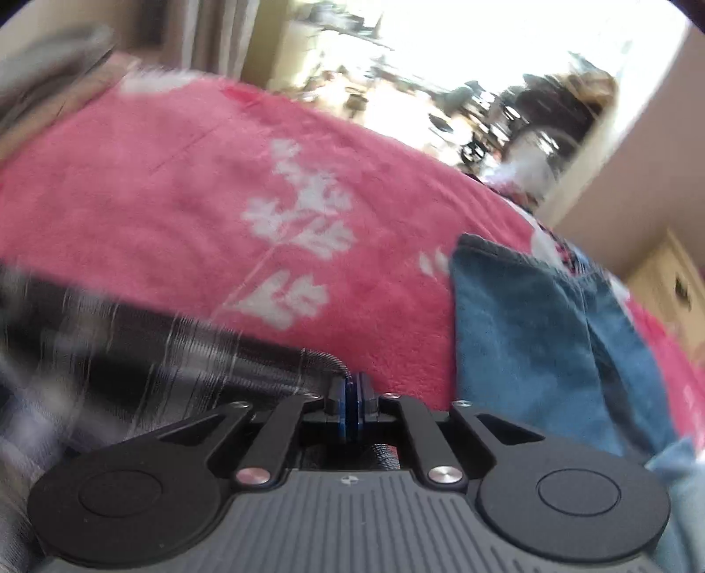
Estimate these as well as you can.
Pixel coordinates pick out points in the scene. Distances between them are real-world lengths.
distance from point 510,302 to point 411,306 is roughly 8.3 centimeters
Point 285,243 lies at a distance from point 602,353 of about 27.1 centimeters.
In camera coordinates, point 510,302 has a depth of 21.9 centimeters.
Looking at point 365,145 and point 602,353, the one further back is point 365,145.
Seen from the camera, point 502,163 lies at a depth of 137.4 centimeters.
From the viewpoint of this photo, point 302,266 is 18.7 centimeters away.
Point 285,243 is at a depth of 19.2 centimeters.
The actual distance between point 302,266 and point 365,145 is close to 17.1 centimeters.
